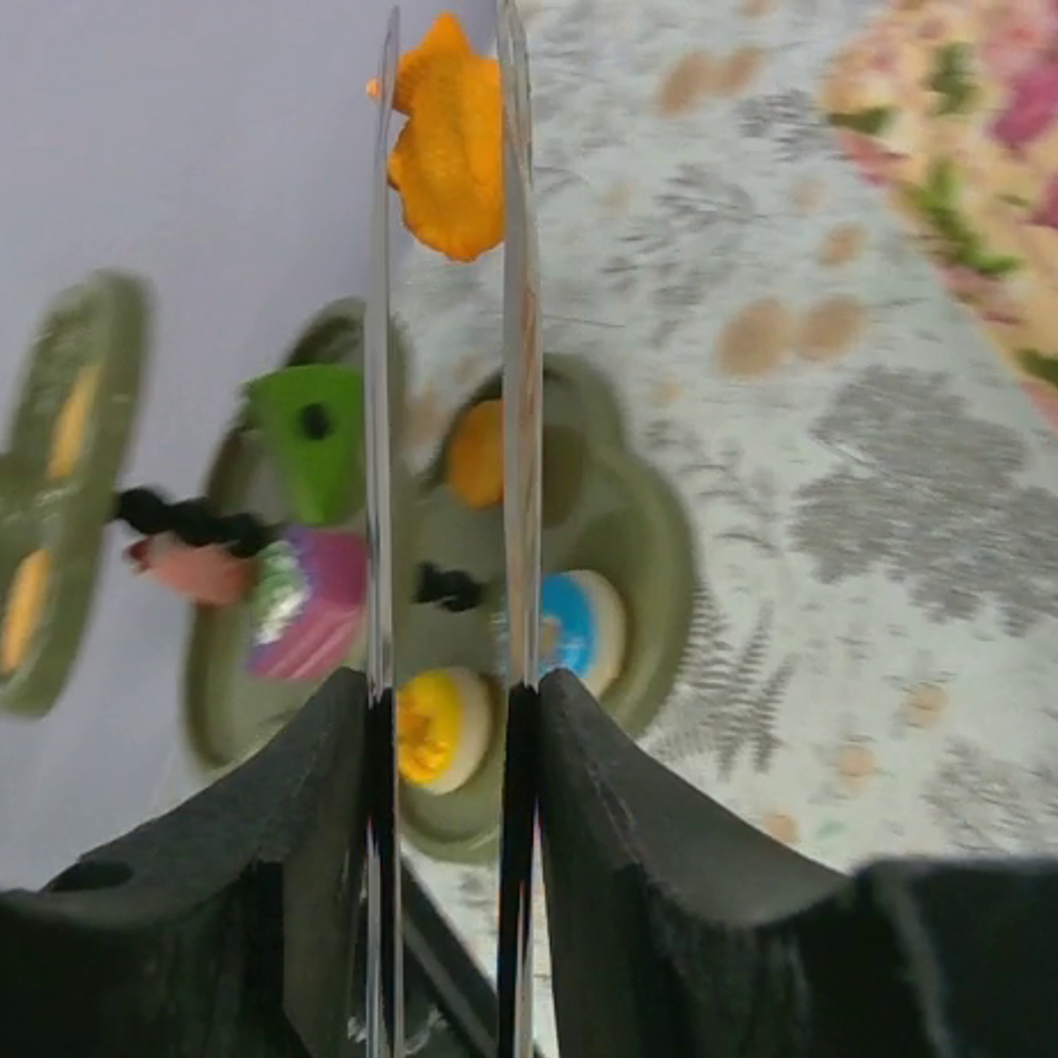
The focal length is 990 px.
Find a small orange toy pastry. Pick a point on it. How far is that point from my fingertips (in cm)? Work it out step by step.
Where the fingertips would meet: pixel (455, 683), depth: about 14.9 cm
Small orange toy pastry: pixel (447, 138), depth: about 17.6 cm
Forward = object depth - fingertip depth = 17.6 - 14.9 = 2.7 cm
Right of the fingertips: about -0.1 cm
Down from the fingertips: about -9.3 cm
Total distance = sqrt(forward^2 + right^2 + down^2) = sqrt(2.7^2 + (-0.1)^2 + (-9.3)^2) = 9.7 cm
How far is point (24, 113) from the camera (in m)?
0.657
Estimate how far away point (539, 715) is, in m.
0.122
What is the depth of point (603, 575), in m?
0.488
